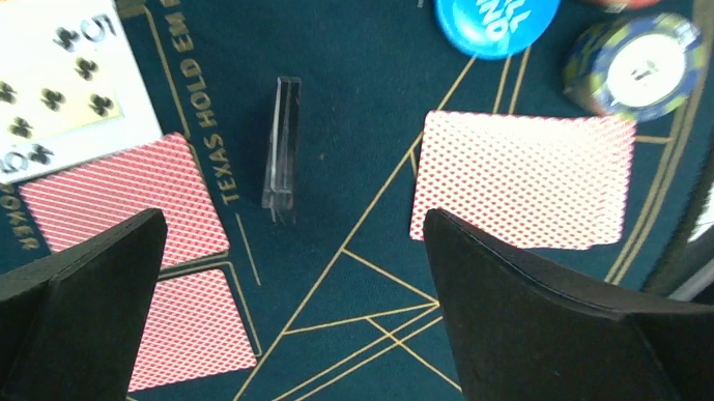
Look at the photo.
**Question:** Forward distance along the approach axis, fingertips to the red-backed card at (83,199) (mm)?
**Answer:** 42

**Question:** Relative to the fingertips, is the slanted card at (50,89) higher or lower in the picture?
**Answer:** higher

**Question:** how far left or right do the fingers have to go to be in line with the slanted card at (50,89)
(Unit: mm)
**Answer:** left by 114

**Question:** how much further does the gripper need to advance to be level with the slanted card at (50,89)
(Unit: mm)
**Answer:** 72

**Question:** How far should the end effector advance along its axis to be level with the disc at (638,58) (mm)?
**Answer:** 55

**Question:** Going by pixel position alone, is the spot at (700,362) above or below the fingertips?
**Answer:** below

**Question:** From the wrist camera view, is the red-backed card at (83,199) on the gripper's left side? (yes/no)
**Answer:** yes

